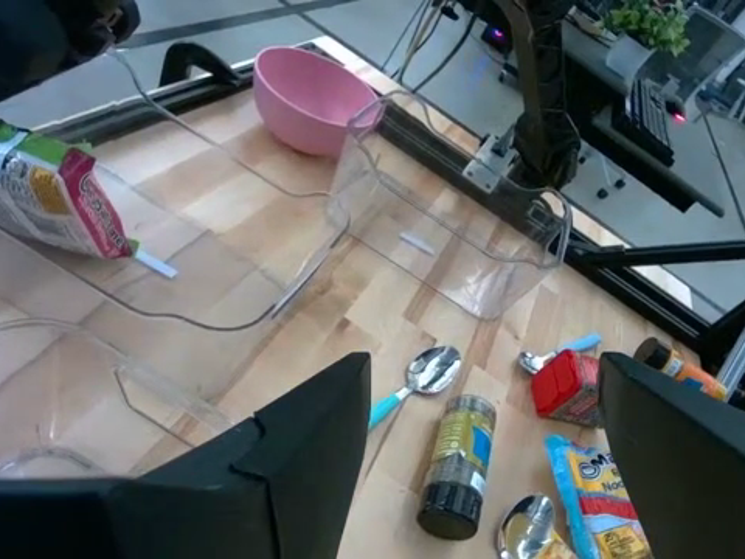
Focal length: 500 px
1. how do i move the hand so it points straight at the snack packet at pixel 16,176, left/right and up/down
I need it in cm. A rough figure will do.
Left 27 cm; up 1 cm.
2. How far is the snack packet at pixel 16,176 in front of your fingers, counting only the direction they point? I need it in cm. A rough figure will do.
20 cm.
